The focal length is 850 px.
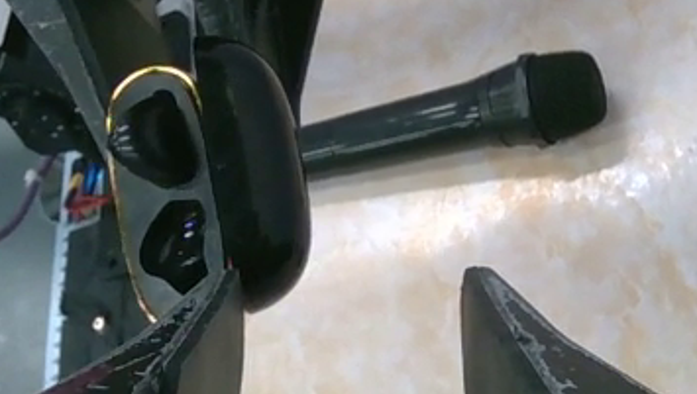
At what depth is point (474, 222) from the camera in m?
0.461

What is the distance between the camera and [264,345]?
50.0 centimetres

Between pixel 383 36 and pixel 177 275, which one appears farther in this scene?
pixel 383 36

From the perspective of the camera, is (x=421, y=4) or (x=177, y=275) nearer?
(x=177, y=275)

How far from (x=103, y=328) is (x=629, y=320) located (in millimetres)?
332

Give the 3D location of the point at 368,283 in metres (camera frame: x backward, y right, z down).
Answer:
(-0.480, 0.011, 0.048)

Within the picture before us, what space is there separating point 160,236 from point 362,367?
0.312 m

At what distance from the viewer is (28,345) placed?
1.934 ft

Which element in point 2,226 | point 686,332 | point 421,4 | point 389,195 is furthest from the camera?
point 2,226

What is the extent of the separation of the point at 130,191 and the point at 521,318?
89 millimetres

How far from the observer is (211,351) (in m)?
0.115

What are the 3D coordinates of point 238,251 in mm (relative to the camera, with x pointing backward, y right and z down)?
(-154, -20, 10)

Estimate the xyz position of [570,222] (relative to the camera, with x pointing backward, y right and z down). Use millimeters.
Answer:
(-433, 114, 13)

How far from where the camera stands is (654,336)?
394 mm

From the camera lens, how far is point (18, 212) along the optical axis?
643mm

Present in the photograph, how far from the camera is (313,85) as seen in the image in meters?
0.552

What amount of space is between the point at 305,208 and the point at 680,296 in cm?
28.9

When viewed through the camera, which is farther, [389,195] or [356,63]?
[356,63]

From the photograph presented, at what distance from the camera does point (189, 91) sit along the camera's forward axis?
0.163 meters

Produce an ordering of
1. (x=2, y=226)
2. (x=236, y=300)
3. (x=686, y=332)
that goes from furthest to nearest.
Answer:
(x=2, y=226) > (x=686, y=332) > (x=236, y=300)

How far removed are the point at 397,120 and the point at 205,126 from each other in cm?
31.0

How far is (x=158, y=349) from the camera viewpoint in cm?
10.4

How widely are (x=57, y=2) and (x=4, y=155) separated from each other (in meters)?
0.547
